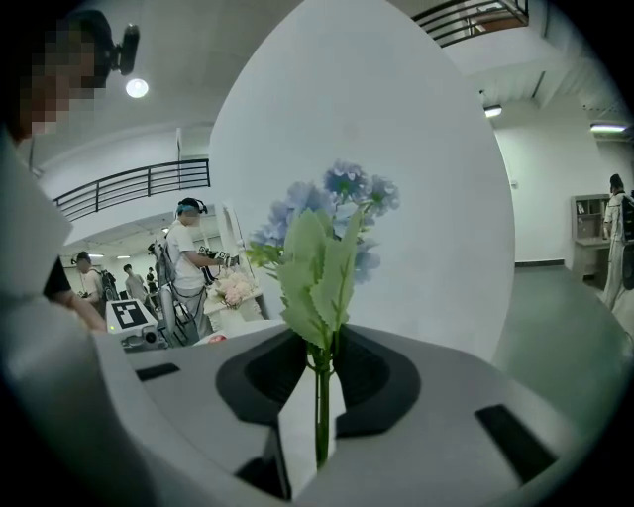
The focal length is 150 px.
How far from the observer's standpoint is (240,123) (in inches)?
32.07

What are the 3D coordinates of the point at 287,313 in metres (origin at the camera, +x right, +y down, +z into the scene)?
(-0.020, 0.041, 0.088)

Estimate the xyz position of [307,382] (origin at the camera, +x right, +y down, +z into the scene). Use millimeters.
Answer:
(-32, 349, 308)

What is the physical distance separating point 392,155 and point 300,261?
270 millimetres

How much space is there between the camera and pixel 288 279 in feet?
0.290

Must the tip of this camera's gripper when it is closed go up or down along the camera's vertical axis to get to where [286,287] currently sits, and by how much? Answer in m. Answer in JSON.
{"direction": "up", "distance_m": 0.029}

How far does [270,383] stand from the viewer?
6.1 cm

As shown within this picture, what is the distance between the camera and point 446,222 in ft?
0.641

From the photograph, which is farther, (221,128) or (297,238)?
(221,128)

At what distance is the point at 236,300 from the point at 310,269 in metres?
0.362

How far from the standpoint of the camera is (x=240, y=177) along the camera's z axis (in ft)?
3.175

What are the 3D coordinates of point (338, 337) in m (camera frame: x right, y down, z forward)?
(0.012, 0.059, 0.090)

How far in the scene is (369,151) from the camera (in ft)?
0.854

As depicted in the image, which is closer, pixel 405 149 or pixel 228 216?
pixel 405 149

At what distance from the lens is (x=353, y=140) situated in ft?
0.916

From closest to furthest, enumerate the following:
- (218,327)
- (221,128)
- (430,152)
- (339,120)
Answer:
(430,152), (339,120), (218,327), (221,128)

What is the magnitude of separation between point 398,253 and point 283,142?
0.531m

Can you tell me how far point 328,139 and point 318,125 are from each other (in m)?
0.063

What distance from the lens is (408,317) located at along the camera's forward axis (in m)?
0.278

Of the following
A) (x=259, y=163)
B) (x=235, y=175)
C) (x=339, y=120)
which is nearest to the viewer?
(x=339, y=120)

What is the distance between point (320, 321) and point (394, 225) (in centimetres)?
24.6

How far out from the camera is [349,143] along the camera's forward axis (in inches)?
11.36

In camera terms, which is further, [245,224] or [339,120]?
[245,224]

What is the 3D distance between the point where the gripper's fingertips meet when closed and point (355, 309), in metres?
0.331

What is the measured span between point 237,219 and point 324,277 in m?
1.434

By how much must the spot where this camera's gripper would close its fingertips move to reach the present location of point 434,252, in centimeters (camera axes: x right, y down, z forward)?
(20.4, -4.7, 11.3)

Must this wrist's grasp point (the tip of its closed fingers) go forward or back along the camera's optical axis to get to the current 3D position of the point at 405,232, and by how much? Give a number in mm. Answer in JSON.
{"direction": "forward", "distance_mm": 147}
